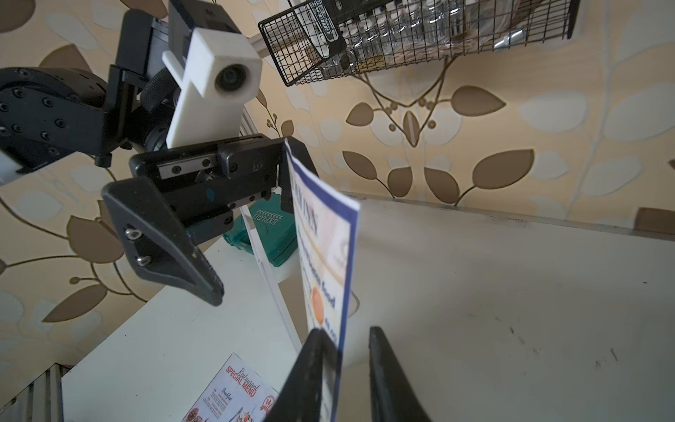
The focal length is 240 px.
In the tool frame, the Dim Sum Inn menu at (327, 213) is offset from the fingertips by 0.01 meters left, 0.05 meters up and 0.00 meters forward.
